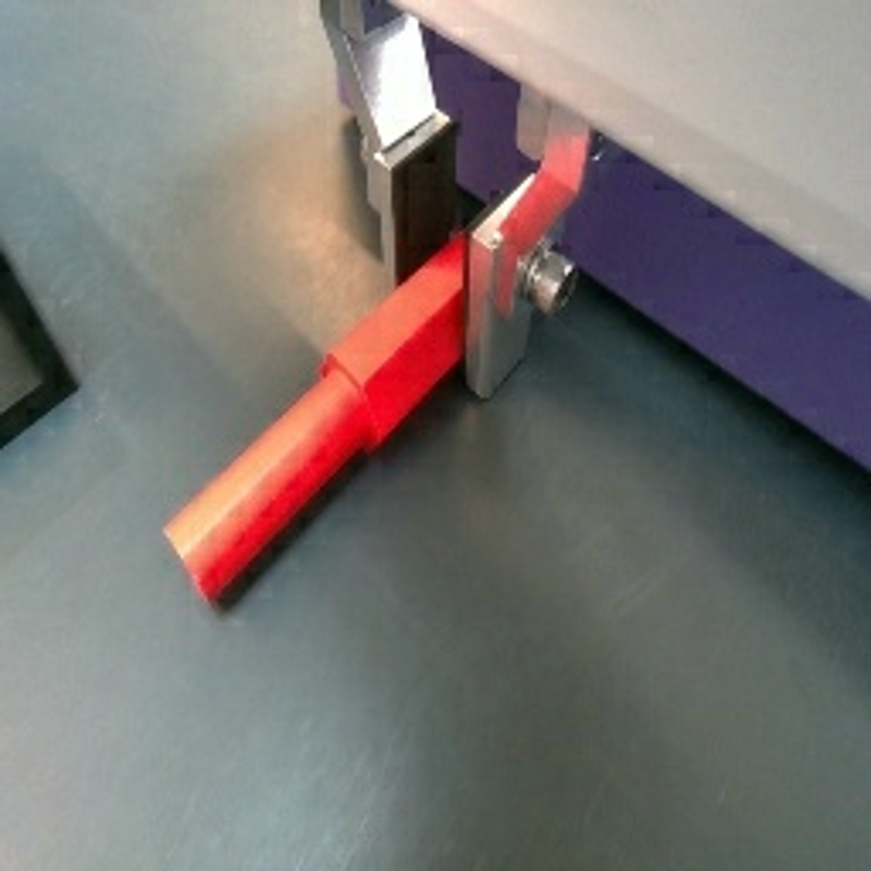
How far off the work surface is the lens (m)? about 0.110 metres
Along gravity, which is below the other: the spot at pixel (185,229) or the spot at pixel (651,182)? the spot at pixel (185,229)
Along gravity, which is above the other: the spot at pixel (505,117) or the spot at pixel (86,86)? the spot at pixel (505,117)
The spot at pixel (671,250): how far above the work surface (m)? about 0.022 metres
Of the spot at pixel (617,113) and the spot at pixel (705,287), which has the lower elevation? the spot at pixel (705,287)
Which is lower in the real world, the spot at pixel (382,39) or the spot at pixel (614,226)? the spot at pixel (614,226)
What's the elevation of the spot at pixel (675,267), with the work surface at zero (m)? about 0.019 metres
